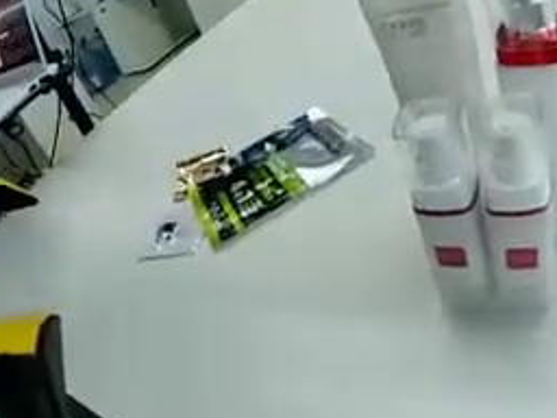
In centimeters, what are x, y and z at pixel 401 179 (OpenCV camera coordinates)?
(9.4, -2.1, 34.2)

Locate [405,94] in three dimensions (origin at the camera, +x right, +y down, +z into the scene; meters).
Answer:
(0.066, -0.058, 0.225)

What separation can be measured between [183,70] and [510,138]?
744mm

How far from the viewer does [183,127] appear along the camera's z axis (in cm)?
59.7

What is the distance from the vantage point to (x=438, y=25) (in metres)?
0.19

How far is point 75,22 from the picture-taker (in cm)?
372.2

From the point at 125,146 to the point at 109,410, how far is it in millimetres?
431

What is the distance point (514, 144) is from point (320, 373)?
16.3cm

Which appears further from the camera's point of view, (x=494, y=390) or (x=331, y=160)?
(x=331, y=160)

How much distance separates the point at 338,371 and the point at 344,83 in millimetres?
352

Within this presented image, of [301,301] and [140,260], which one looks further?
[140,260]

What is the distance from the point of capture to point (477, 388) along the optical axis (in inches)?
7.87

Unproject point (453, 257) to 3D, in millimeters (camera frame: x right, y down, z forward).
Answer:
(81, 25, 204)

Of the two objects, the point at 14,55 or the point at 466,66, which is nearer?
the point at 466,66

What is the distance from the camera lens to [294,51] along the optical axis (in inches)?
25.76

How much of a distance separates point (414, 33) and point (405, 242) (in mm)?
143

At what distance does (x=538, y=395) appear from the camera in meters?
0.18

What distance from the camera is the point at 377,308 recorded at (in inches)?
10.47

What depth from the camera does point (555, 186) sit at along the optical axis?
208mm

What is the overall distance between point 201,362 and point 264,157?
0.22m

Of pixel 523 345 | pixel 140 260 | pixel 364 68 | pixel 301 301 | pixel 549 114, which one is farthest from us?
pixel 364 68

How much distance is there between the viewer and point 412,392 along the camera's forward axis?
0.707 ft

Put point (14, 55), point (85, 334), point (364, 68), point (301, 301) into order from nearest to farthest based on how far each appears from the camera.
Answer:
point (301, 301) → point (85, 334) → point (364, 68) → point (14, 55)
